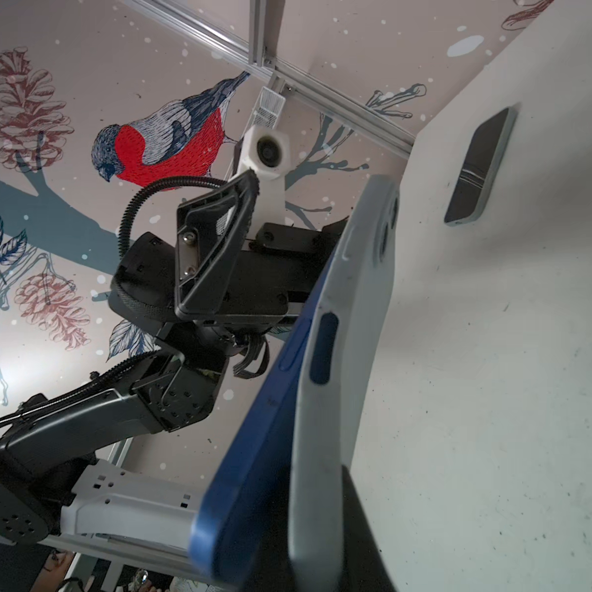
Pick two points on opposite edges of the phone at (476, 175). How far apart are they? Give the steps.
Real size ≈ 15.5 cm
Edges: (460, 223), (499, 112)
Size in pixels = √((499 − 460)² + (223 − 112)²) = 118 px
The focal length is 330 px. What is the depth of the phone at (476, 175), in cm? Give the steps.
Depth = focal length × real size / size in pixels = 330 × 15.5 / 118 = 43.3 cm
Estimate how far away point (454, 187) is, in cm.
49.6
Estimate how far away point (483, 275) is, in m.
0.379
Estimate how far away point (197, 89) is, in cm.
76.4
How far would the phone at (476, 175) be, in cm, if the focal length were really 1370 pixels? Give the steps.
Depth = focal length × real size / size in pixels = 1370 × 15.5 / 118 = 180.0 cm
